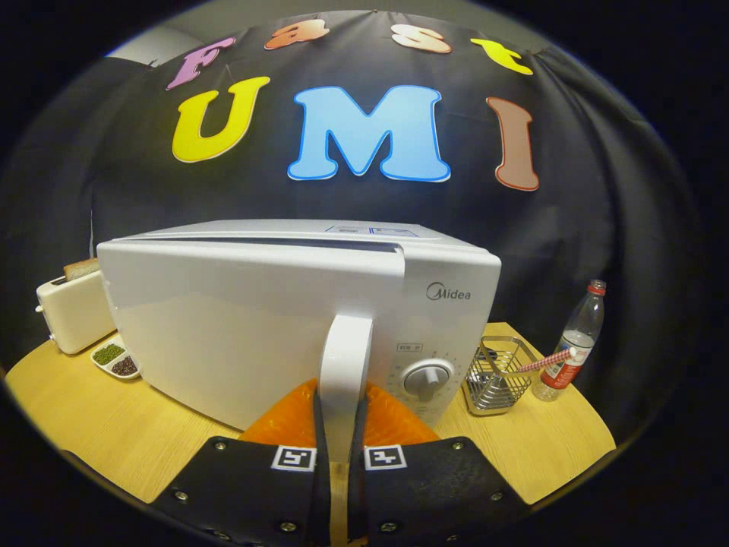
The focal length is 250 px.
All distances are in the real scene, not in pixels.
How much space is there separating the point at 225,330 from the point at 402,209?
0.446 meters

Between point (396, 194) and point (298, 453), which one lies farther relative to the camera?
point (396, 194)

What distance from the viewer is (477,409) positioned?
249 mm

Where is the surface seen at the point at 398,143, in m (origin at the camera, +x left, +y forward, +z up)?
(-0.079, 0.466, 0.319)

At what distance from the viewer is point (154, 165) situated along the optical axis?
46.0 centimetres

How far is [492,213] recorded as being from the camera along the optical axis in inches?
19.42

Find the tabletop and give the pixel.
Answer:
(99,426)

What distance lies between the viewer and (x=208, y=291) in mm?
143

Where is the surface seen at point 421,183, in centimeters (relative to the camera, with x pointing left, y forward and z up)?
(-12.3, 48.7, 21.8)

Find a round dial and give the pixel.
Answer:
(427,377)

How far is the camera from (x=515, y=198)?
48.0 centimetres

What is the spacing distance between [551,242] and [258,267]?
64.2cm

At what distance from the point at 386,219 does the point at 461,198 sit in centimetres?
17.5

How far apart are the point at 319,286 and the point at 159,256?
135mm

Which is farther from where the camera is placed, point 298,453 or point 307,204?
point 307,204

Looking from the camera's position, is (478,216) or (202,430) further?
(478,216)

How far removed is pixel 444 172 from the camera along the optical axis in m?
0.477

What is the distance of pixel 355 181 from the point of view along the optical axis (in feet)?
1.637

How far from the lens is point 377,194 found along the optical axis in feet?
1.648
